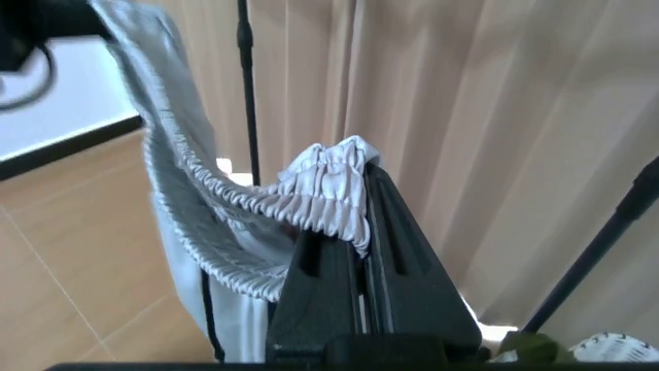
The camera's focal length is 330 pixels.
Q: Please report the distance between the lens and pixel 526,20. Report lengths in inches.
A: 23.8 inches
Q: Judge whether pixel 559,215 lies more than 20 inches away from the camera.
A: yes
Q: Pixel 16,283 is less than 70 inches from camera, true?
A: yes
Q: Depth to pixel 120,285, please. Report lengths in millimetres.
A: 1088 millimetres
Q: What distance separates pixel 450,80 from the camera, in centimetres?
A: 72.9 centimetres
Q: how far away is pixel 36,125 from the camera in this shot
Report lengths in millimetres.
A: 1511 millimetres
